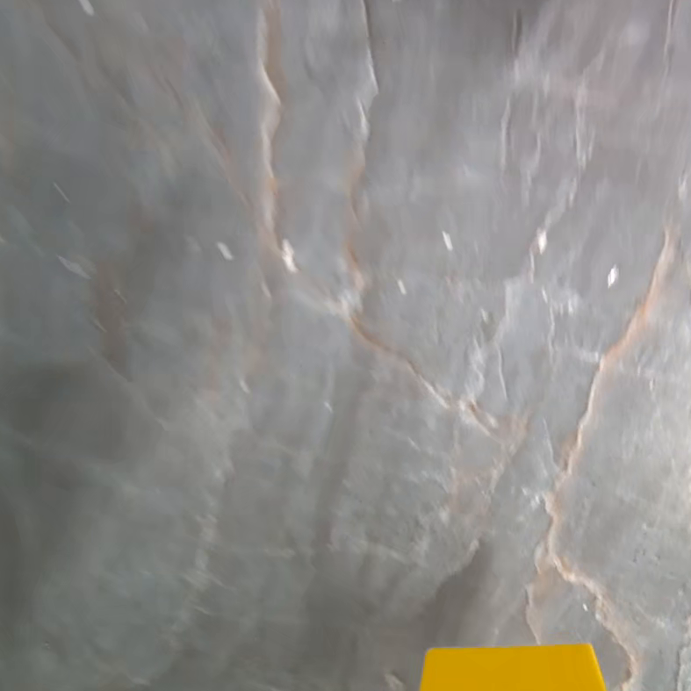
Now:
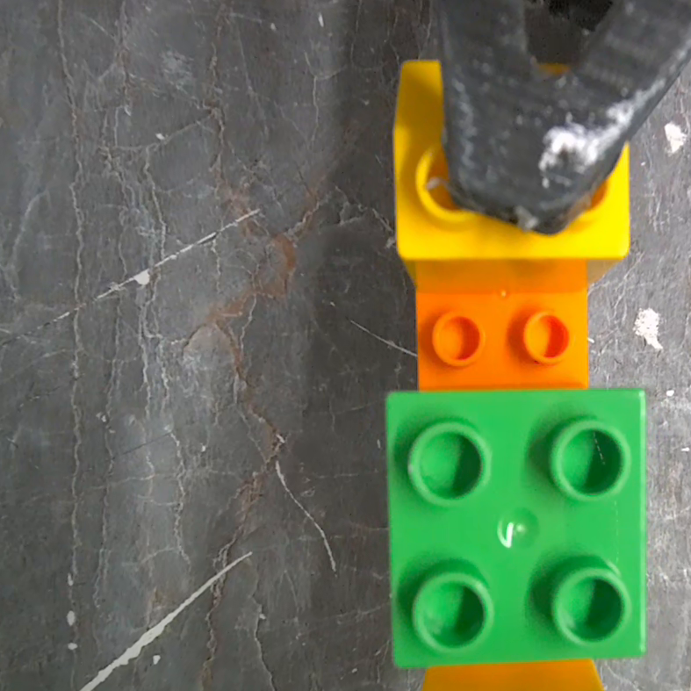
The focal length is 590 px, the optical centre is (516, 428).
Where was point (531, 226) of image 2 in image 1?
moved
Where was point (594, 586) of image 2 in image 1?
moved
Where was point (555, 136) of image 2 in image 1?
moved
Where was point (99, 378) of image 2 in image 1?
out of view
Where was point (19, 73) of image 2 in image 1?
out of view
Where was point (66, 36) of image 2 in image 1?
out of view
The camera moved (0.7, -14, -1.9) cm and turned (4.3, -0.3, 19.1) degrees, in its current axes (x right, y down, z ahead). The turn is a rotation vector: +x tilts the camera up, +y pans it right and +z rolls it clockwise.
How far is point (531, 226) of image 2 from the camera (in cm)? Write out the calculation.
Match in image 1: it moved, so can't triangulate
Depth by eye ≈ 7.3 cm
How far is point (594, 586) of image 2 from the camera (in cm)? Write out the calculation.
Match in image 1: it moved, so can't triangulate
Depth by eye ≈ 8.0 cm
